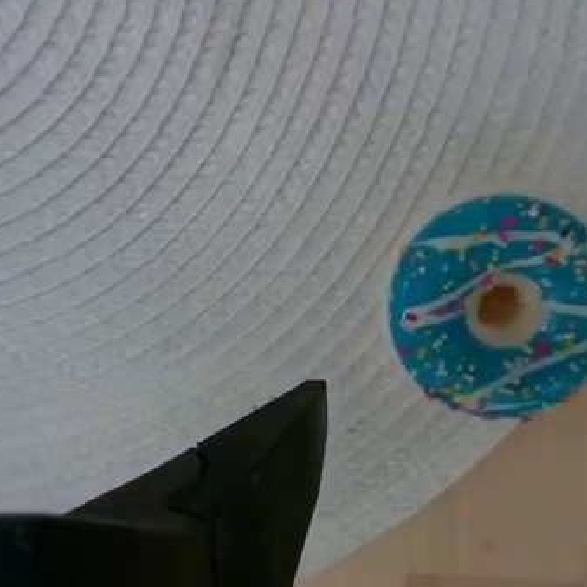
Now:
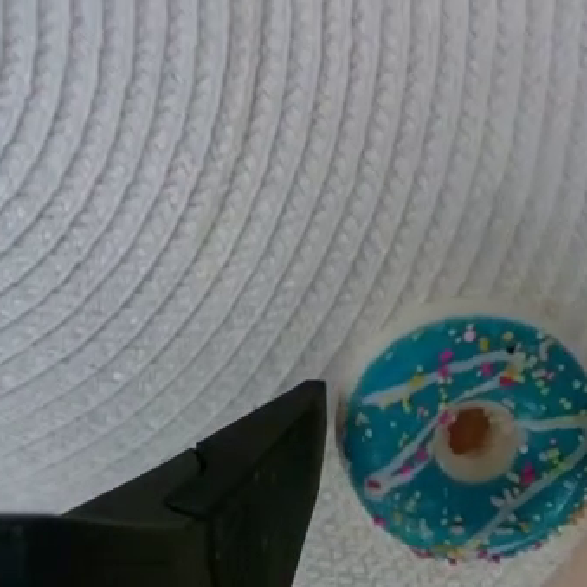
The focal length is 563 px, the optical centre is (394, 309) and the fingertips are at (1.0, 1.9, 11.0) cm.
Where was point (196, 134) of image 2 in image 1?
[196, 17]
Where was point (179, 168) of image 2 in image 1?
[181, 47]
